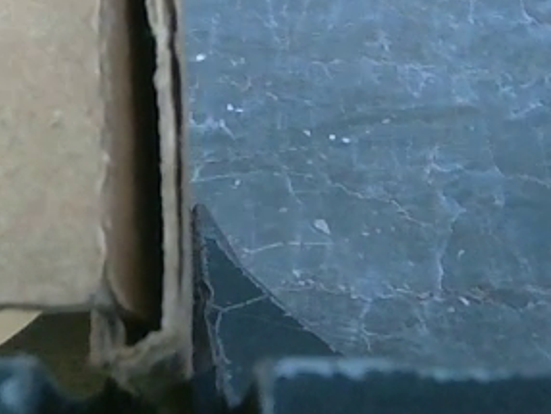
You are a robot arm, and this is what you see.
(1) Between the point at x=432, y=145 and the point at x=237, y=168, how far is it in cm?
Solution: approx. 10.1 centimeters
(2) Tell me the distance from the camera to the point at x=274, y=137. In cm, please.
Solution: approx. 40.4 centimeters
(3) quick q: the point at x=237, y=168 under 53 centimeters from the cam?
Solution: yes
